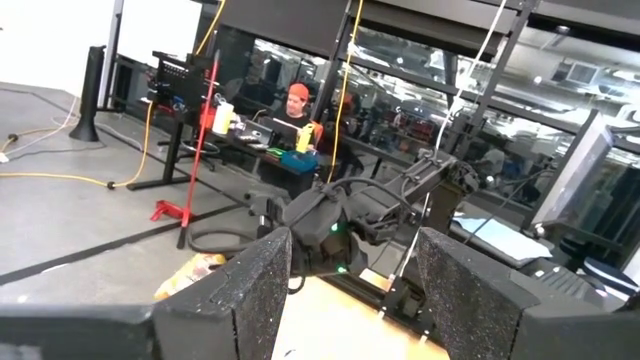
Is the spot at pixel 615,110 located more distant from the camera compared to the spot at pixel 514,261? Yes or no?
yes
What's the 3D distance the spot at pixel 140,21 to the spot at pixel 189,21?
0.61 m
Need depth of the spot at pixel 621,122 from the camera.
3.00 m
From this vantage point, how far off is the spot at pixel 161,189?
2.90 m
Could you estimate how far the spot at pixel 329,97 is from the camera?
3.58 m
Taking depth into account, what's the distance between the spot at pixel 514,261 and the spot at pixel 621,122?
3.02 m
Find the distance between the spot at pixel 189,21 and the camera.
3.57 m
